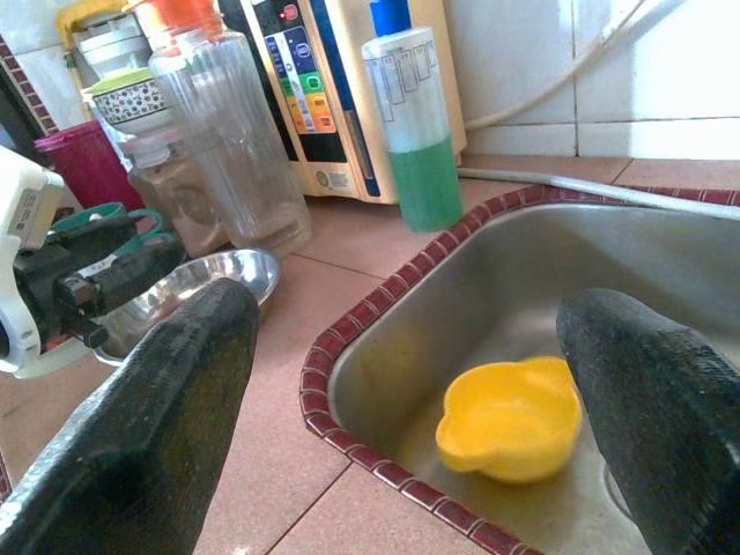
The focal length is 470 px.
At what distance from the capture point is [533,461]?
350 mm

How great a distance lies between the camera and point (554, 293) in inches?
18.87

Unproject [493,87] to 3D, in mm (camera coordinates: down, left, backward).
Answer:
(-206, -138, -517)

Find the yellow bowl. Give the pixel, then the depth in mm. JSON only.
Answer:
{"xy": [510, 420], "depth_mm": 382}

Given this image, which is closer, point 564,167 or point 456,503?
point 456,503

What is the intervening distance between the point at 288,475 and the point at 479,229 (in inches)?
11.40

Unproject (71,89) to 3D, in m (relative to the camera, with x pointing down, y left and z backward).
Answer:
(-0.308, 0.505, -0.780)

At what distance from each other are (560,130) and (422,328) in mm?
271

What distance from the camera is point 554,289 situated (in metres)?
0.48

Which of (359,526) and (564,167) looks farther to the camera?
(564,167)

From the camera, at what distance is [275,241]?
47.3 cm

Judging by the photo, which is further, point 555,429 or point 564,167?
point 564,167

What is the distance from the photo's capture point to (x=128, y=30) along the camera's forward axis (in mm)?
711

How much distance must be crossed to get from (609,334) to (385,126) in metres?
0.35

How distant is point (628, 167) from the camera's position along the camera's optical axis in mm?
449

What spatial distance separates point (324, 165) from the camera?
0.50 meters

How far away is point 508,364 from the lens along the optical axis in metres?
0.42
